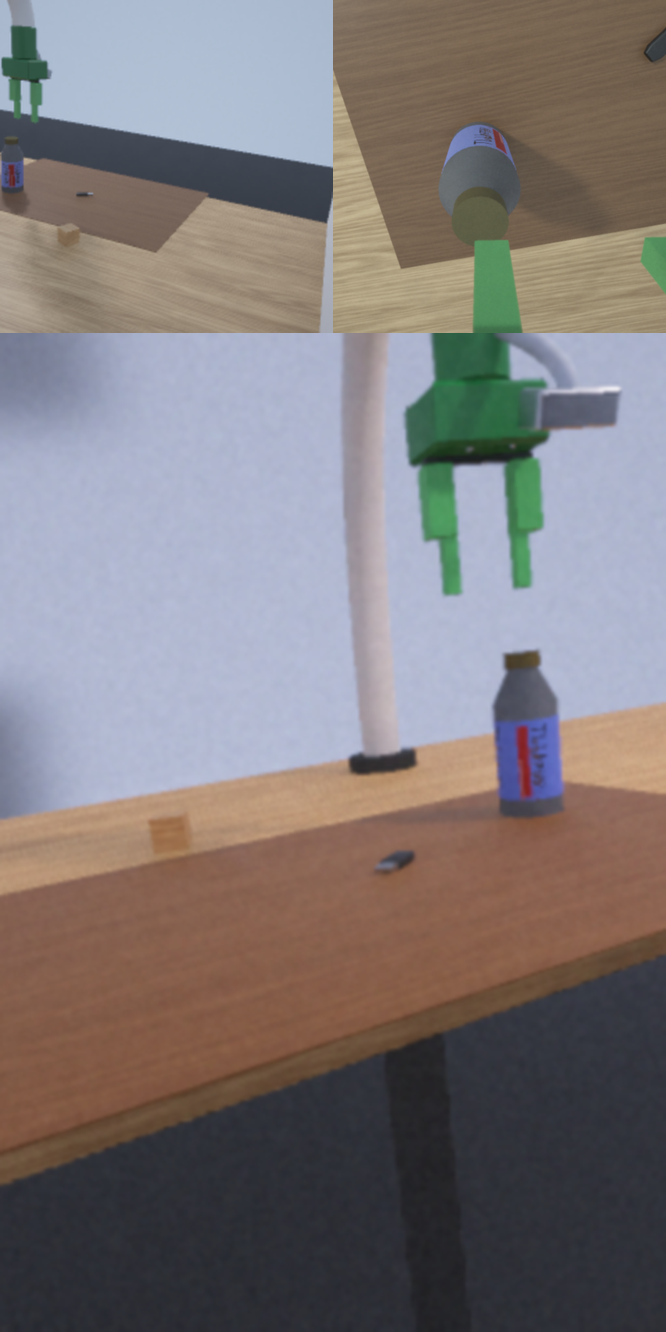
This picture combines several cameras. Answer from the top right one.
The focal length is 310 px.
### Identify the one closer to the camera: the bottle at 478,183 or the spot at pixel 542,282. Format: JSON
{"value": "bottle at 478,183"}

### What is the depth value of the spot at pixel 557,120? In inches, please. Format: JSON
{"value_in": 11}

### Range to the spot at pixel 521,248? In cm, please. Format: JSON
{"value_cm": 33}

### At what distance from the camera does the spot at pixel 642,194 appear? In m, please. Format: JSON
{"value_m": 0.31}

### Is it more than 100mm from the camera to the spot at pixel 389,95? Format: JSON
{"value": true}

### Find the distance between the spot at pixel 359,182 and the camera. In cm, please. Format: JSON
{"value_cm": 29}

